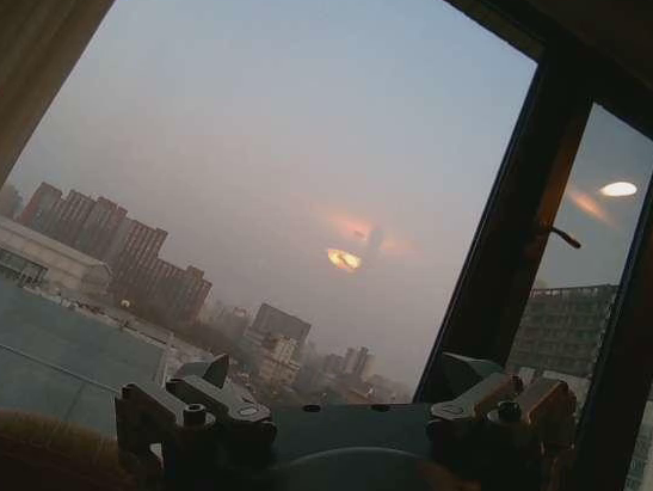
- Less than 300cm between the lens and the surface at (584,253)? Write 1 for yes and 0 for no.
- 1
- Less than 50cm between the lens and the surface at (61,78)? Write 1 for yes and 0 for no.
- 0
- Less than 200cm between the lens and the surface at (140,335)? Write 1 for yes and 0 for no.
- 1
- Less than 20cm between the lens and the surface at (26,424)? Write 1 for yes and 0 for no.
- 0
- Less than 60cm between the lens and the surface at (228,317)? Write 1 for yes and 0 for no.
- 0
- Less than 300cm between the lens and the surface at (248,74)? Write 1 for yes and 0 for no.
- 1
